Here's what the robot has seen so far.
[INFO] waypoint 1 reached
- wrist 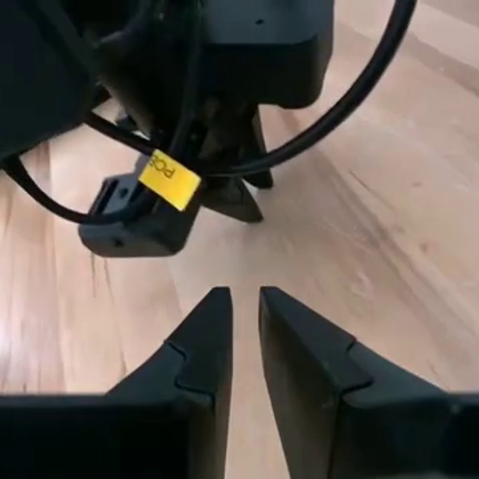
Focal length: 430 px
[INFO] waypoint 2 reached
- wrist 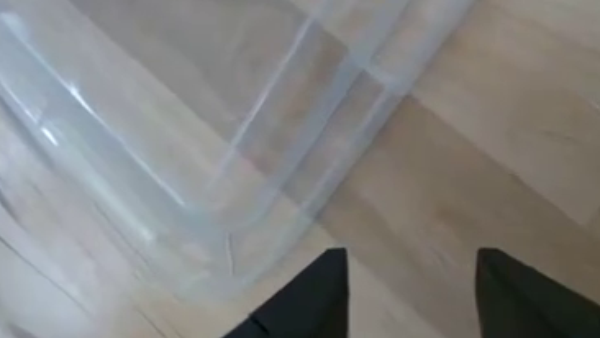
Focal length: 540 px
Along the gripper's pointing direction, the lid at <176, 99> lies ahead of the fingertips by 0.07 meters.
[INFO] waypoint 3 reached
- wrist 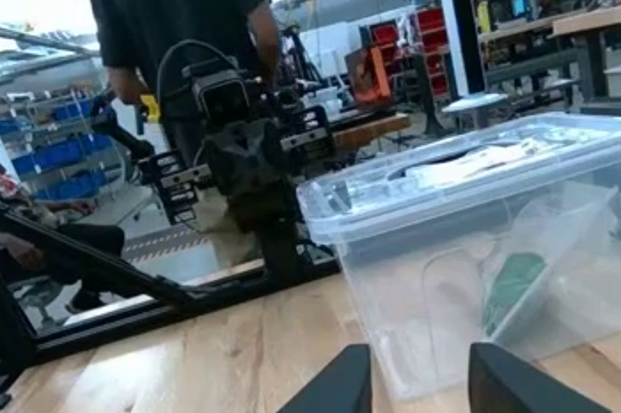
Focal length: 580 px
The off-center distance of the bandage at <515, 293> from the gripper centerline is 0.11 meters right.
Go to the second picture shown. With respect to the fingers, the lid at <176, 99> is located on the left.
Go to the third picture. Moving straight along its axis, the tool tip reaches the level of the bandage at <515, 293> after 0.32 meters.
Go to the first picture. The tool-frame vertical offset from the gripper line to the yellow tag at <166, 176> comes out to 0.02 meters up.
